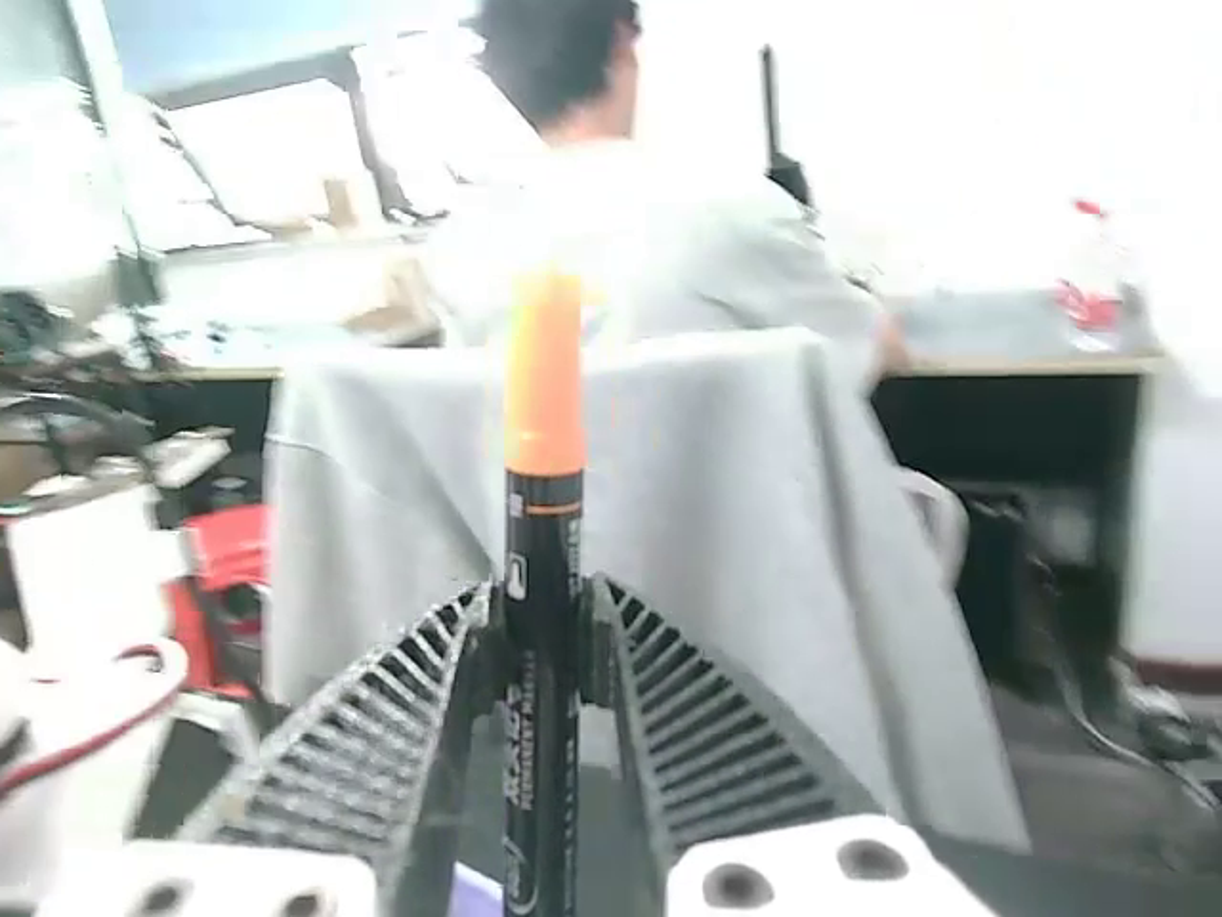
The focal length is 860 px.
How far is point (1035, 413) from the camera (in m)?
1.59
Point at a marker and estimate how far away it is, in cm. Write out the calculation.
Pixel: (545, 440)
Edges: (503, 593), (579, 594)
Size in pixels = sqrt((579 - 503)**2 + (594 - 593)**2) = 76 px
True size ~ 1.1 cm
Distance from the camera = focal length * true size / size in pixels = 860 * 1.1 / 76 = 12.4 cm
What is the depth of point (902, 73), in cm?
164.7
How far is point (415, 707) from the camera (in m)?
0.10
